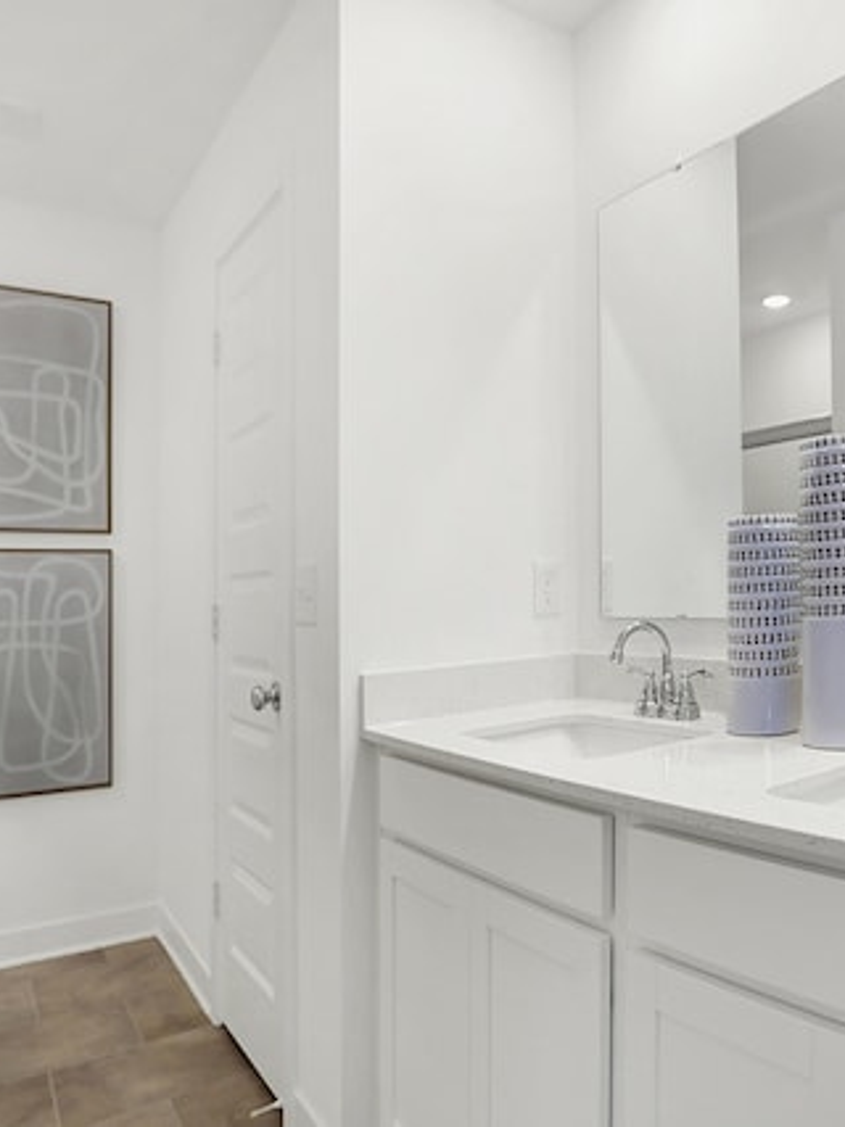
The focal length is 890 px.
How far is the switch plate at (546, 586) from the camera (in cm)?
204.9
